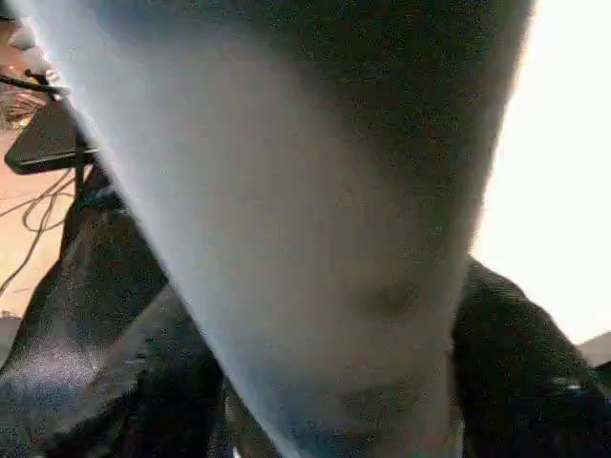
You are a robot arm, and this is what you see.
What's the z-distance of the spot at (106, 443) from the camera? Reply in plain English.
Roughly 2.2 in.
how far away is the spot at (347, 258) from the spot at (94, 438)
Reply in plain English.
I'd say 1.8 in.
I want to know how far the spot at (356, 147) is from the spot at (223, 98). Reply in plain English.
Around 0.6 in.
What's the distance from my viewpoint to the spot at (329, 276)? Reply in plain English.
2.1 in from the camera.
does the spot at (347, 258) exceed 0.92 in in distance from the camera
Yes.
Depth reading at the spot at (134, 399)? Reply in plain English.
Maybe 2.3 in.
